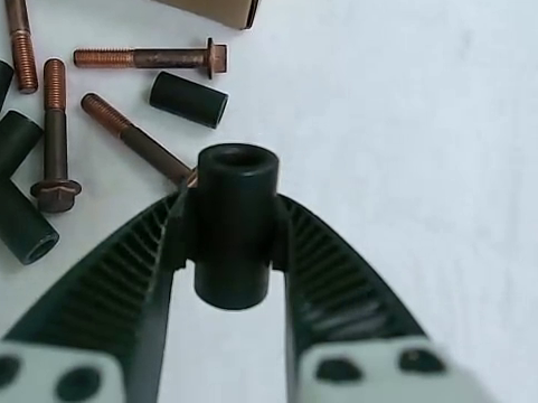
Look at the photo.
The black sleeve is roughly 2.2 centimetres across.
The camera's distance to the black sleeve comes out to 12.8 centimetres.
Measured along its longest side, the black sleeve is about 4.5 centimetres.
